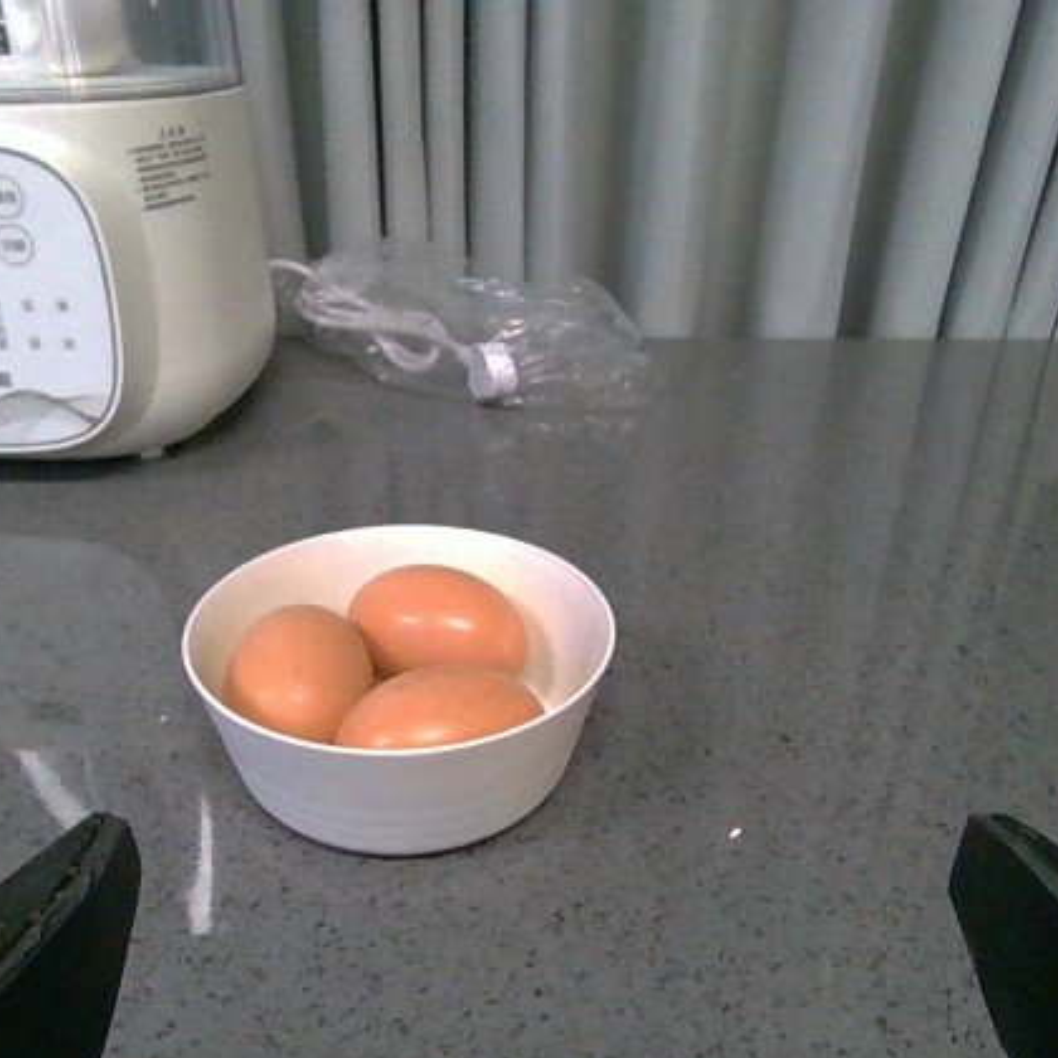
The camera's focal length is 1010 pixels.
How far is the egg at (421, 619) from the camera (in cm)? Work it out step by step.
True size ≈ 5.2 cm
Opposite edges: (351, 621), (525, 618)
Size in the image = √((525 - 351)² + (621 - 618)²) = 174 px
Depth = focal length × true size / size in the image = 1010 × 5.2 / 174 = 30.2 cm
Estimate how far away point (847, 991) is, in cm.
22.4
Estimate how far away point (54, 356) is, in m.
0.433
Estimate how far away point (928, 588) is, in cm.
38.3
